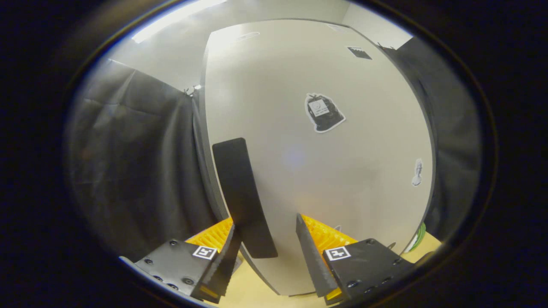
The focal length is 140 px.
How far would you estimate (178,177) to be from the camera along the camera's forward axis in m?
0.410

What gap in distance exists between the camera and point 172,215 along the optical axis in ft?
1.202

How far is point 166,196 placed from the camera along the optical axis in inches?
14.39
